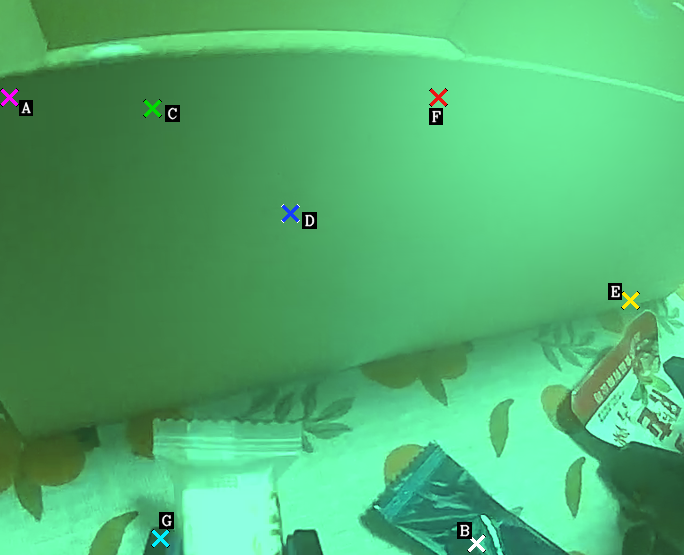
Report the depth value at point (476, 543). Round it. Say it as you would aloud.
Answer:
six inches
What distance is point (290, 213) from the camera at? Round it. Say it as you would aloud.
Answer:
four inches
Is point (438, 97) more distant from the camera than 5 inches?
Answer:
nope
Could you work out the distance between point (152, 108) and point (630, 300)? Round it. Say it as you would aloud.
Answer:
ten inches
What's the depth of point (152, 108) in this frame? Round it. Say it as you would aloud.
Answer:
three inches
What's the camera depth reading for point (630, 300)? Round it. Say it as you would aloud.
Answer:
ten inches
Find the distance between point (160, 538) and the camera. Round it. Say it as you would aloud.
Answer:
four inches
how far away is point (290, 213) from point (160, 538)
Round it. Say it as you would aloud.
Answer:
three inches
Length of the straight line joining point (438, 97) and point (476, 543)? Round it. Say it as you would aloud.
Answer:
five inches
